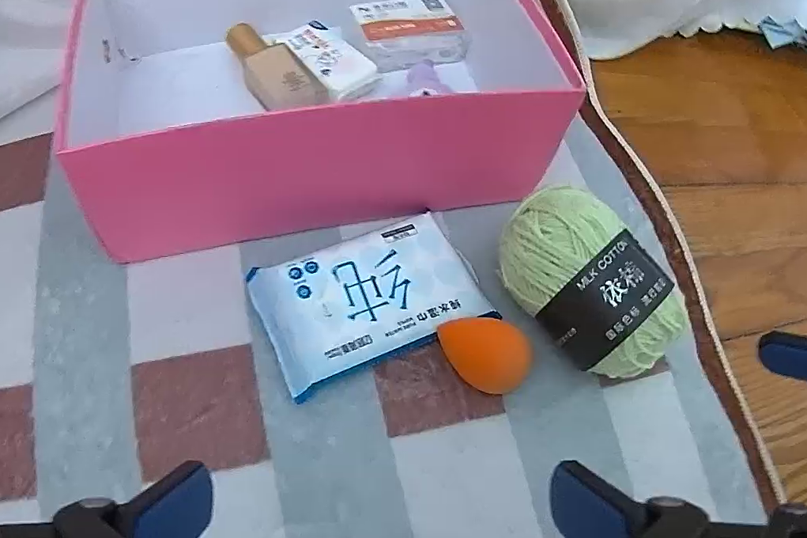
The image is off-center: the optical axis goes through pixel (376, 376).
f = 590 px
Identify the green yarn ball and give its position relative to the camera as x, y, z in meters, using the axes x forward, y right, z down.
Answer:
(0.288, 0.110, -0.025)
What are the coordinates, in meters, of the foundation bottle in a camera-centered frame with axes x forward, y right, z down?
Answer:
(0.371, -0.074, -0.181)
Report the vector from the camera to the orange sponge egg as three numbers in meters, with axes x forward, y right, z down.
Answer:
(0.303, 0.056, 0.010)
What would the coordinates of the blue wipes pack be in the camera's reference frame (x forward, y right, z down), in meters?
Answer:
(0.323, -0.007, -0.018)
